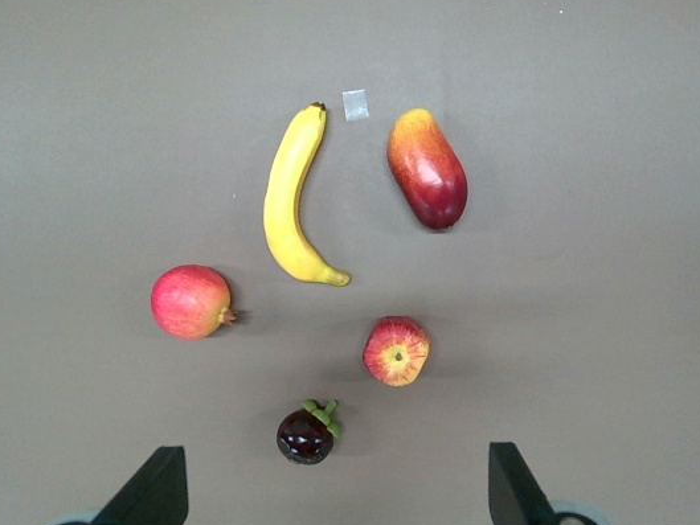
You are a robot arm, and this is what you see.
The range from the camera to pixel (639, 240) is 53 centimetres.
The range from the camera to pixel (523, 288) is 55 centimetres.
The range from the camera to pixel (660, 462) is 56 centimetres.
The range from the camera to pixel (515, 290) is 55 centimetres.
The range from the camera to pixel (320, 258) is 56 centimetres.
